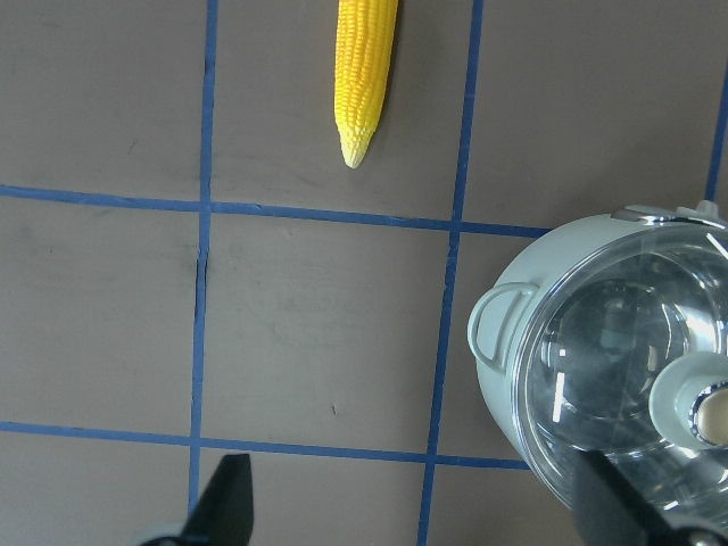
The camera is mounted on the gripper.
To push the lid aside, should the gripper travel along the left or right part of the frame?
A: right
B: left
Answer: A
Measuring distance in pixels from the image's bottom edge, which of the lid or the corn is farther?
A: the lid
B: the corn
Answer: B
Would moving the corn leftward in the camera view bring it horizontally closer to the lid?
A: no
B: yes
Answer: A
